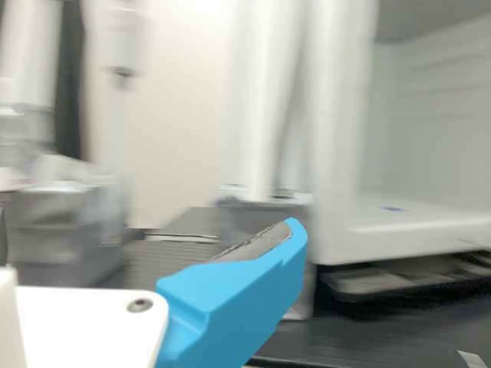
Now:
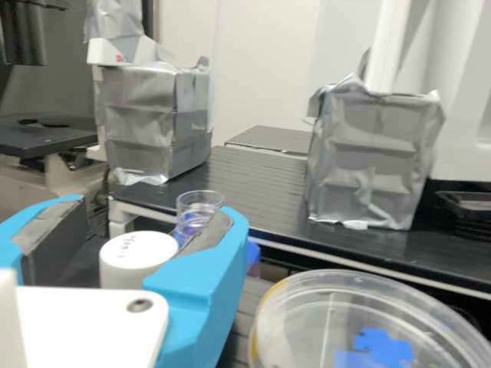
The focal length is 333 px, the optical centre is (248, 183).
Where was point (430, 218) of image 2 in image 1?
[332, 301]
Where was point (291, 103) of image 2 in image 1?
[225, 180]
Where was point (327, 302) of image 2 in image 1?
out of view
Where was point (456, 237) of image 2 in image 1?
[352, 320]
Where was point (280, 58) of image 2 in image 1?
[210, 141]
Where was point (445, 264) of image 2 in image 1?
[335, 355]
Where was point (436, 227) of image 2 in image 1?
[335, 310]
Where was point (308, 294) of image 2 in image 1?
out of view
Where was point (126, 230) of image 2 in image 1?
hidden
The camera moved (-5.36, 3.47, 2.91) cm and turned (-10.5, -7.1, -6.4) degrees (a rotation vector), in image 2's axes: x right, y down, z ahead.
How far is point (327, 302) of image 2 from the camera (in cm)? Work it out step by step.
Same point in image 1: out of view, so can't triangulate
Estimated depth ~ 15.7 cm
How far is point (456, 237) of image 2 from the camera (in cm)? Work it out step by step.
Same point in image 1: (352, 320)
Lens distortion: small
Corrected for the turn = (352, 320) rotated by (10.5, 7.1, 6.4) degrees = (379, 270)
Disparity in x = 379 - 456 = -77 px
Pixels from centre = 379 - 248 = 131 px
Depth = (focal length * move right - pixels from centre * move ahead) / disparity = (333 * (-5.36) - 131 * 2.91) / (-77) = (-1784.88 - 381.21) / (-77) = -2166.09 / (-77) = 28.1 cm
